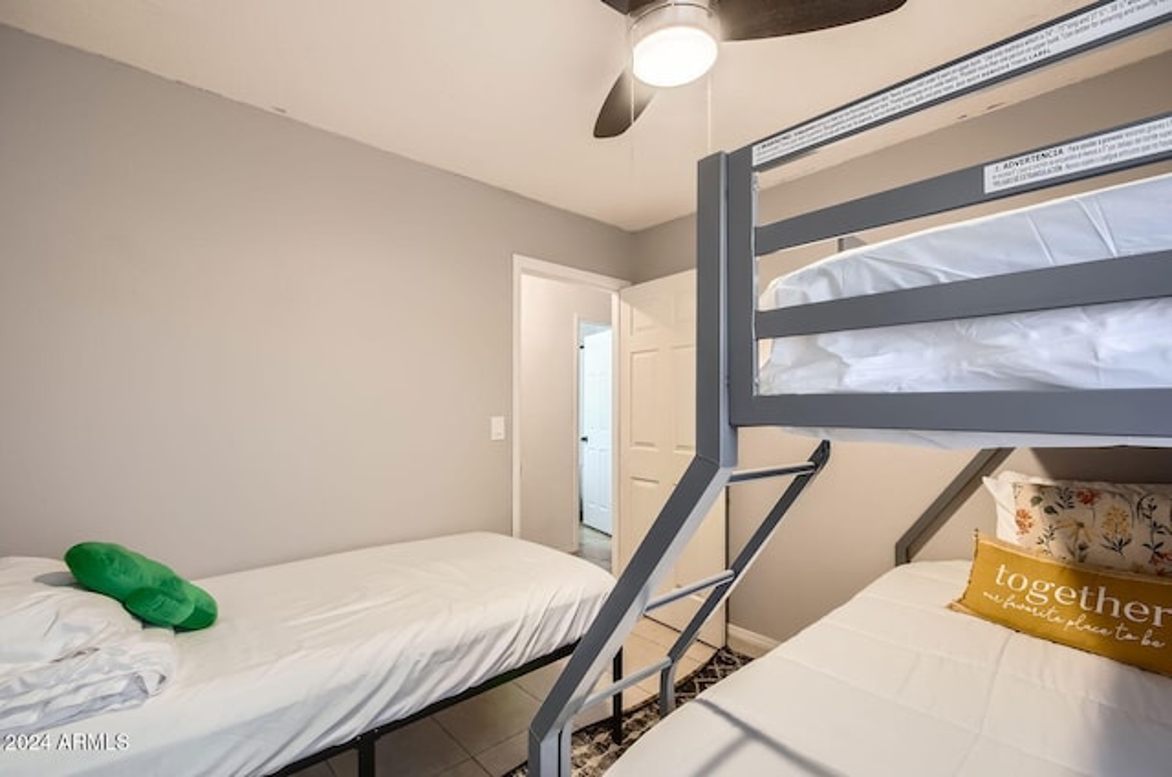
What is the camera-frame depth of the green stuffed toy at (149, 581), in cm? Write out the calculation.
Edges: (72, 546), (211, 626)
Physical size parallel to the image plane ≈ 41.9 cm
Apparent size = √((211 - 72)² + (626 - 546)²) = 160 px
Focal length ≈ 500 px
Distance from the camera = focal length × physical size / apparent size = 500 × 41.9 / 160 = 130.9 cm
